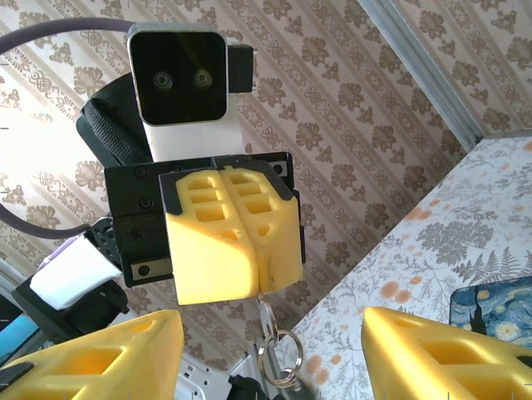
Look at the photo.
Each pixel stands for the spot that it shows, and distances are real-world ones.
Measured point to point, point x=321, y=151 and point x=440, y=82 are 34 cm apart.
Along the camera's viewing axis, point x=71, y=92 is 68 cm out.
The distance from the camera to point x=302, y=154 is 78 cm.
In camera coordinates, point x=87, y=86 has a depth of 68 cm.
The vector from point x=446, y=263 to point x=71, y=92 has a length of 81 cm.
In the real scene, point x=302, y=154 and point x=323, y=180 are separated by 8 cm, point to point.
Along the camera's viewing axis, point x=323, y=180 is 80 cm out.
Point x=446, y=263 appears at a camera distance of 56 cm.
